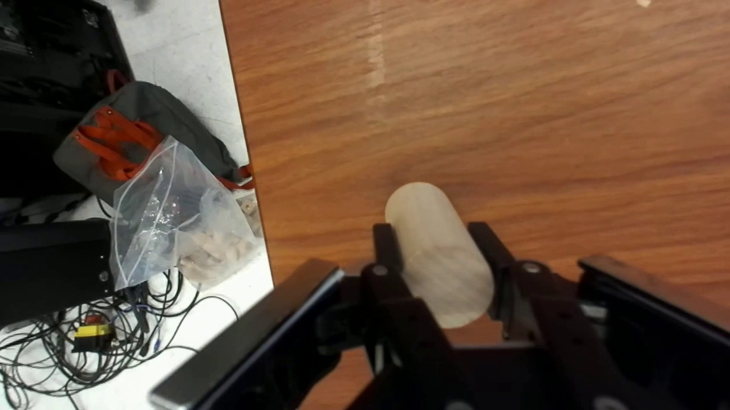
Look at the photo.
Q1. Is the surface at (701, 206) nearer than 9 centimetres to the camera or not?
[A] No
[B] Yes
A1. [A]

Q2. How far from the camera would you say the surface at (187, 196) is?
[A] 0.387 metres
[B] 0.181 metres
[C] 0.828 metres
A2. [C]

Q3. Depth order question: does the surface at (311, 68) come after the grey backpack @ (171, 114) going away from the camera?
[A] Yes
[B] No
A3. [B]

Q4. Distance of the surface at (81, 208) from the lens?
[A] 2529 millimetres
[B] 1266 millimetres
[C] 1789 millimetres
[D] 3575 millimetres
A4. [B]

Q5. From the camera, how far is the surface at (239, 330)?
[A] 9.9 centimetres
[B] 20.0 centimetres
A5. [A]

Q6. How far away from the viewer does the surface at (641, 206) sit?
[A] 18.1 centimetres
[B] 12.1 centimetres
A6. [A]

